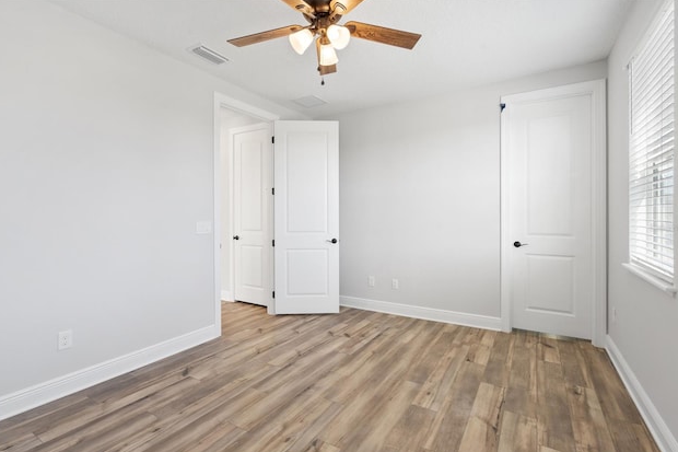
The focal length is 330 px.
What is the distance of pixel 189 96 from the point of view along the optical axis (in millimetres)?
3051

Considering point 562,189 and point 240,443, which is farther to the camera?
point 562,189

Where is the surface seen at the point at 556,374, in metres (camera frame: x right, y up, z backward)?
(1.64, -1.12, -2.48)

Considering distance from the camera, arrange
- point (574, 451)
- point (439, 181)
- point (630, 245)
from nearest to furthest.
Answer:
point (574, 451) < point (630, 245) < point (439, 181)

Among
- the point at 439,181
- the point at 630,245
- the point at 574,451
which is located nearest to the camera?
the point at 574,451

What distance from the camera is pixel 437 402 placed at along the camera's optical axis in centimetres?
212

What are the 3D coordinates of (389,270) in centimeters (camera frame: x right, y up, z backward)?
(64, -57, -416)

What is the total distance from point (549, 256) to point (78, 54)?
4.29 metres

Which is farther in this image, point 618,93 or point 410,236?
point 410,236

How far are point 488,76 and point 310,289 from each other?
3050 mm

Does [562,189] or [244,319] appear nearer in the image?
[562,189]

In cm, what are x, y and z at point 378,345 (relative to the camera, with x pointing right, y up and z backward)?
(37, -112, -308)

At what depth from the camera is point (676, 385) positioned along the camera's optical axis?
61.0 inches

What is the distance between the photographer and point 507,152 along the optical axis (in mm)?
3397

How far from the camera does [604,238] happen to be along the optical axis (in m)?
2.98

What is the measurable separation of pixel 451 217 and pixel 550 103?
1.45 metres

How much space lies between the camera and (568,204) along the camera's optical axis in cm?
316

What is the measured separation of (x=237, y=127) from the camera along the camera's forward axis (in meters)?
4.60

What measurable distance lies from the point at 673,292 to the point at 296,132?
3.59m

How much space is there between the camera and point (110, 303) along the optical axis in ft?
8.17

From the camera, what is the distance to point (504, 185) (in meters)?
3.41

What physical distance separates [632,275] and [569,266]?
0.94m

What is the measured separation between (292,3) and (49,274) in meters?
2.27
